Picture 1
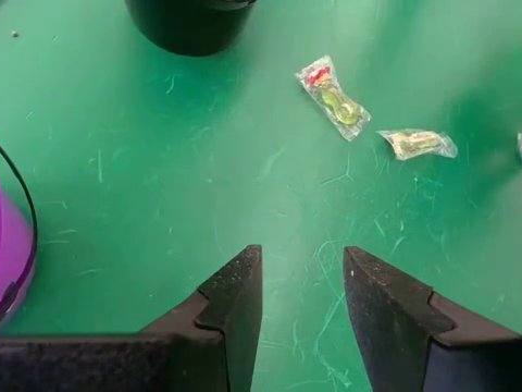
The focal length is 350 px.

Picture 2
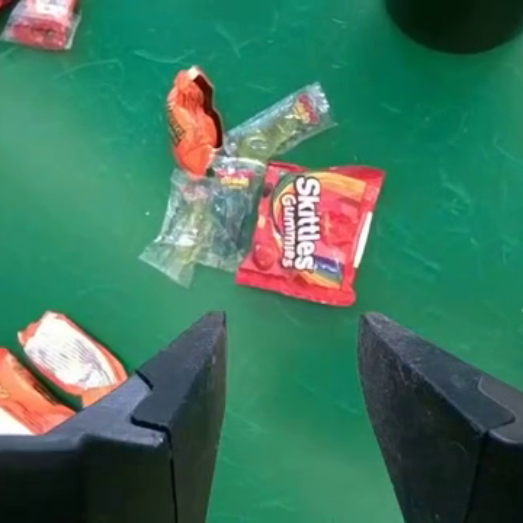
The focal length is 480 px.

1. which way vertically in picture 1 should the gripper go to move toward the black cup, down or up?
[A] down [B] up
[B] up
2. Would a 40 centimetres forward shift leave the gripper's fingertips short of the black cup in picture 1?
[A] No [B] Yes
[A] No
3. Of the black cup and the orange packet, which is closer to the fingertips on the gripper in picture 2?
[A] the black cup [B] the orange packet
[B] the orange packet
